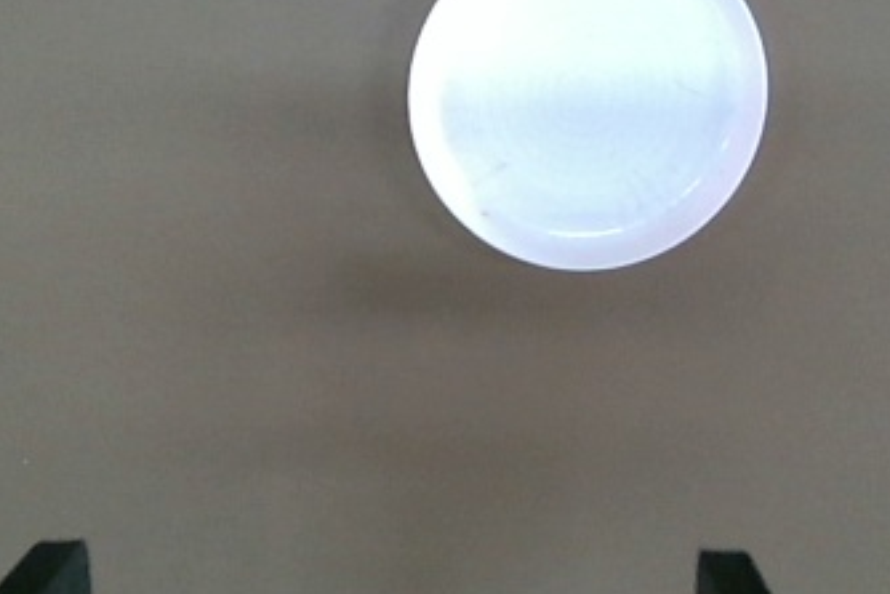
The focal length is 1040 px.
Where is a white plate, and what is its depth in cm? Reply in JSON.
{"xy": [590, 59], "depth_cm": 54.3}
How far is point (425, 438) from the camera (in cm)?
60.4
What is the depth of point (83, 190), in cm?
56.4
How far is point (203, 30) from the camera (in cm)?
54.1
